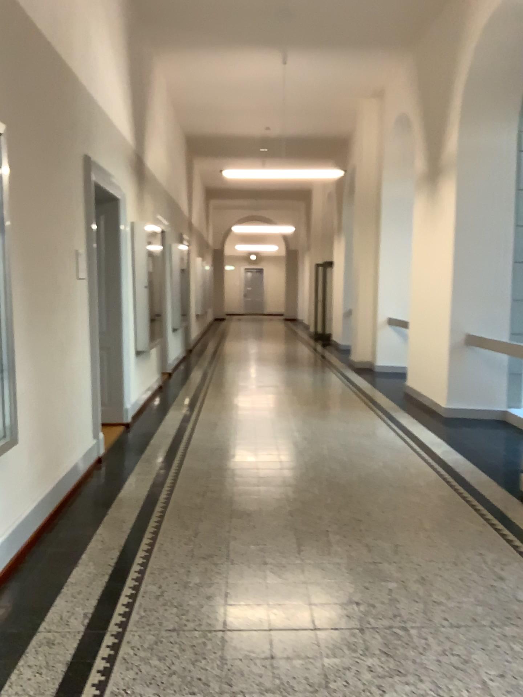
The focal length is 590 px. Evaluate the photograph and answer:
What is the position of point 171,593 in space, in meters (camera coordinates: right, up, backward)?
(-0.44, -1.19, -2.81)

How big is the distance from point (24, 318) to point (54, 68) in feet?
5.81

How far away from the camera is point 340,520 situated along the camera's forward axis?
3707 mm

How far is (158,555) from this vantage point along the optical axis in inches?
126

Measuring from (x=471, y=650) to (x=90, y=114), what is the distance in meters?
4.52

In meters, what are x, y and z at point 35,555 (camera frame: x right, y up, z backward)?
(-1.23, -1.13, -3.18)

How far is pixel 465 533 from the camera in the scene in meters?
3.51

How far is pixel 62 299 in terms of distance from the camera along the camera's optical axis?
399 cm

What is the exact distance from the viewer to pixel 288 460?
16.1 ft

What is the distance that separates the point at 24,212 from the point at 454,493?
3.36 metres

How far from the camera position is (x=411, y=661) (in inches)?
91.7

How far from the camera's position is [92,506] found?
3885 millimetres

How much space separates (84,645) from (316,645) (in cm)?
96

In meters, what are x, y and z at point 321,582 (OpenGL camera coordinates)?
(0.29, -1.18, -2.93)

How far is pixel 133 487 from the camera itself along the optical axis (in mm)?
4250

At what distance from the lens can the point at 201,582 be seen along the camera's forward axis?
292 cm

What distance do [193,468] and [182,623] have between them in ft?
7.02

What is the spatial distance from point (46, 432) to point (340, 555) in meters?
1.92
